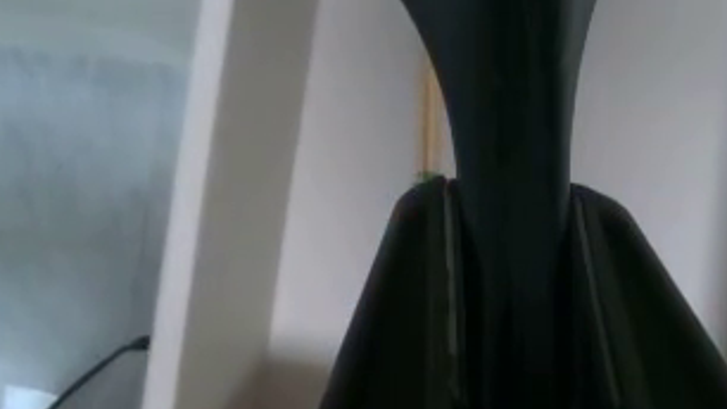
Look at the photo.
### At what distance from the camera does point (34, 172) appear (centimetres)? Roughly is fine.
about 115 cm

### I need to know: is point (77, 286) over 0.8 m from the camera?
yes

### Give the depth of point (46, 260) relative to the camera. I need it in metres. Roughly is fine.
about 1.14 m

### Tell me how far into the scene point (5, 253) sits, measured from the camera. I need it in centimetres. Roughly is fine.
about 115 cm

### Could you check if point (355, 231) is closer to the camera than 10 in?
no

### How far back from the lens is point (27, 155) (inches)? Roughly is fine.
about 45 in

